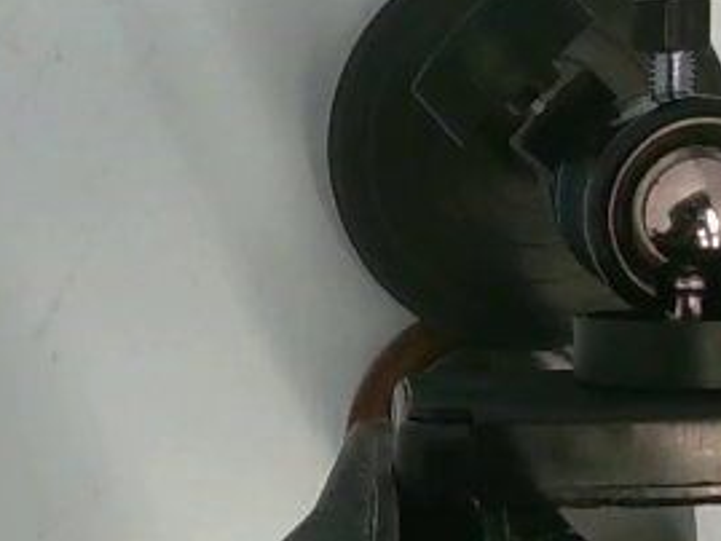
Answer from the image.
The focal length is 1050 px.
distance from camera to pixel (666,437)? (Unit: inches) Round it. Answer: 5 in
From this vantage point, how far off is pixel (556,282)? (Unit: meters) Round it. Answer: 0.29 m
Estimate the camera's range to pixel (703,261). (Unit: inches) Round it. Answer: 5 in
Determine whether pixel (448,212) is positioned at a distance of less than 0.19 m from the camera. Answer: No
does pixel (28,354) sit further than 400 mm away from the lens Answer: No
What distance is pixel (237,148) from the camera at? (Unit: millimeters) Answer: 311 mm
